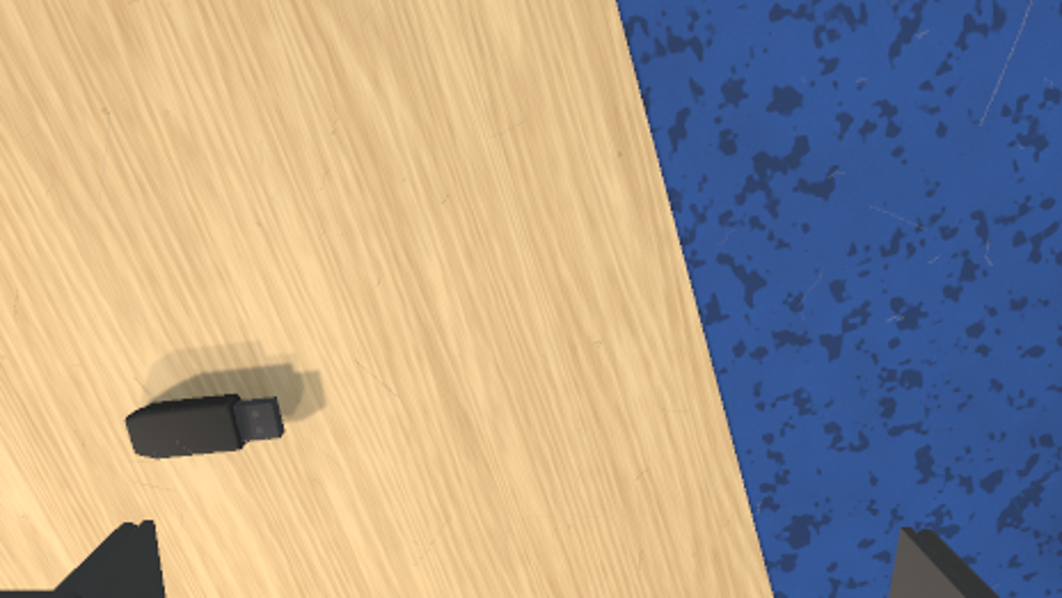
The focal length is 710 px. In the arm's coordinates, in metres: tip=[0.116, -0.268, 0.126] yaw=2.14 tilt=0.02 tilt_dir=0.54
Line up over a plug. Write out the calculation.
Plug: at (202, 425)
Spot straight below the gripper: (528, 340)
Gap right in the picture ~ -0.097 m
Gap up in the picture ~ -0.023 m
Picture right, in the arm's axes = (cos(yaw), sin(yaw)) = (cos(2.14), sin(2.14)) = (-0.539, 0.842)
Picture up, in the arm's axes = (-sin(yaw), cos(yaw)) = (-0.842, -0.539)
Move = gap right * picture right + gap up * picture up = -0.097 * (-0.539, 0.842) + (-0.023) * (-0.842, -0.539) = (0.072, -0.069) m
New position = tip + move = (0.116, -0.268) + (0.072, -0.069) = (0.188, -0.337) m
Length of the move = sqrt(0.072**2 + (-0.069)**2) = 0.100 m
Lined up before moving (within 0.02 m)? 0.100 >= 0.02, so no
